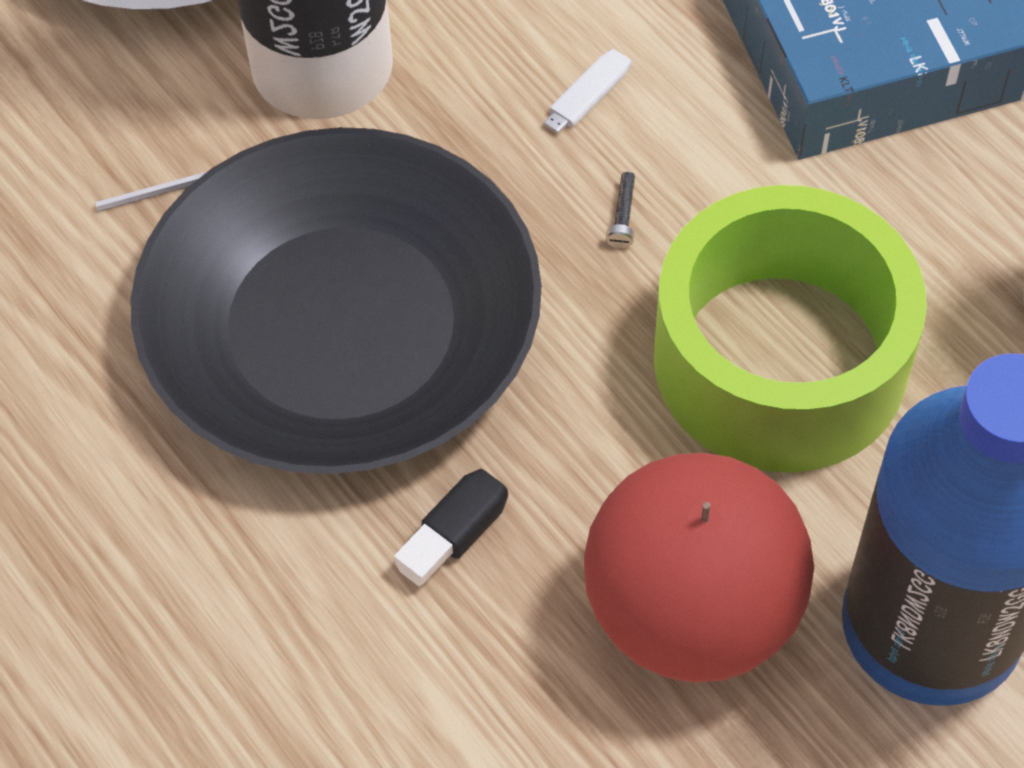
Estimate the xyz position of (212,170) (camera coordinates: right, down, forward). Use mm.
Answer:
(-119, -84, 839)

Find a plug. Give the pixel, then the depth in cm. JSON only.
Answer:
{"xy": [587, 91], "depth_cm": 87.9}

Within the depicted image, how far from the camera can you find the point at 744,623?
0.701 m

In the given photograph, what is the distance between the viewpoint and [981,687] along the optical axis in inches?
29.03

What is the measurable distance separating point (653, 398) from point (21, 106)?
297 mm

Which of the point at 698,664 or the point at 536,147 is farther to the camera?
the point at 536,147

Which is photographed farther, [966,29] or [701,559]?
[966,29]

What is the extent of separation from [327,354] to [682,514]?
180 millimetres

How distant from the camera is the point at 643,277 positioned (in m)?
0.839

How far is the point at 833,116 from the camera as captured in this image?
84.6cm

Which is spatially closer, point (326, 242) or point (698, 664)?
point (698, 664)

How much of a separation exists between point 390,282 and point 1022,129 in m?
0.269

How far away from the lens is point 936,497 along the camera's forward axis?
648mm

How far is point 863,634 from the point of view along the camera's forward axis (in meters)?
0.736

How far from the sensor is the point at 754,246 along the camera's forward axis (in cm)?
81.6

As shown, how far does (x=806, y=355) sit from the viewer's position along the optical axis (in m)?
0.820

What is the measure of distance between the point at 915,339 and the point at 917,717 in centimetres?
13.5

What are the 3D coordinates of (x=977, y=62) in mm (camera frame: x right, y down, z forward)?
(186, -128, 846)
